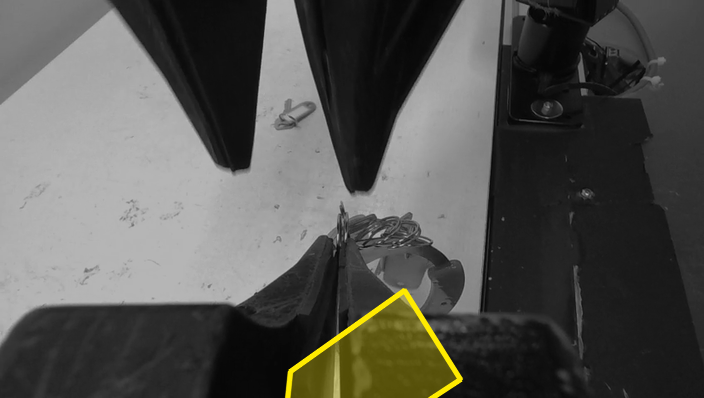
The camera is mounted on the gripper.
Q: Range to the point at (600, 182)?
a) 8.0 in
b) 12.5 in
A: b
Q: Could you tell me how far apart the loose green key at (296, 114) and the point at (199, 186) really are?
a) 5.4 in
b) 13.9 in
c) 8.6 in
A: a
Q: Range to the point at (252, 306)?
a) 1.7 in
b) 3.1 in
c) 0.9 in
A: b
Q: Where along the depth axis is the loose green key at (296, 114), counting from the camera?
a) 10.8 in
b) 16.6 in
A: b
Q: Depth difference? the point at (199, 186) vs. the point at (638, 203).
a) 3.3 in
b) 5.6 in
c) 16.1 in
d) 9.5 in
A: a
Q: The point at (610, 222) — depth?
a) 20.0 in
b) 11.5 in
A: b
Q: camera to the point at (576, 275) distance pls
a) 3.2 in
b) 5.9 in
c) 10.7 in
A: c
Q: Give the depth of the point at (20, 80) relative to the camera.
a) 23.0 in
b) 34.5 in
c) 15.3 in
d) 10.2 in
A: a
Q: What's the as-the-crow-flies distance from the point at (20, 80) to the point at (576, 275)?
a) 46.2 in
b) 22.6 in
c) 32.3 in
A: c
